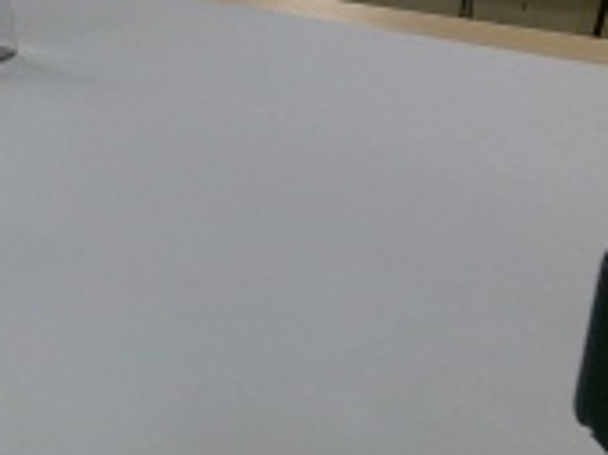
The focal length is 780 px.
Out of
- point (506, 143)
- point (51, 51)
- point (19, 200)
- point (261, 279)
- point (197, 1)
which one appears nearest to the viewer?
point (261, 279)

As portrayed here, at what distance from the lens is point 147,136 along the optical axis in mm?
342

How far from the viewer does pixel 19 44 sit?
43.4 cm

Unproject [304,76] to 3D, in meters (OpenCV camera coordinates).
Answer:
(-0.002, -0.077, 0.405)

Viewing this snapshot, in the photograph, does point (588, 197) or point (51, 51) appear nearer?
point (588, 197)

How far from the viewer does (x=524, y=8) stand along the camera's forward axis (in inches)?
58.79

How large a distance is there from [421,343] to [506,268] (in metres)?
0.050

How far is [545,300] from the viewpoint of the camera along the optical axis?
26.0 centimetres

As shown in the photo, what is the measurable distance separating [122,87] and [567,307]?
23.4cm

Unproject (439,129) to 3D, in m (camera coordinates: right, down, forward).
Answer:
(0.056, -0.043, 0.359)

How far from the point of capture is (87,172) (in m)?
0.313

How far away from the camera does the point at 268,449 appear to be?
0.200 m

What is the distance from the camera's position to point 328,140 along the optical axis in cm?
34.7

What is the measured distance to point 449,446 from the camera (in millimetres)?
207

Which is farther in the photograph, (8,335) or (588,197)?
(588,197)

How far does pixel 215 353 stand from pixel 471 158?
6.18 inches

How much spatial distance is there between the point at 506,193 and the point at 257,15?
0.763 ft

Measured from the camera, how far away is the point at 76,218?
28.4 cm

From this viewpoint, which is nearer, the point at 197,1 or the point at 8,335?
the point at 8,335

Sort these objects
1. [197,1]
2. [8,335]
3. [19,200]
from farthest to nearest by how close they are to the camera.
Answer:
[197,1] → [19,200] → [8,335]

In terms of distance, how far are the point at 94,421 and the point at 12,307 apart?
5.8cm

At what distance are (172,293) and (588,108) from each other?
0.226m

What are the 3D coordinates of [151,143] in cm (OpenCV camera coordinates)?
(-6.8, -3.7, 33.6)
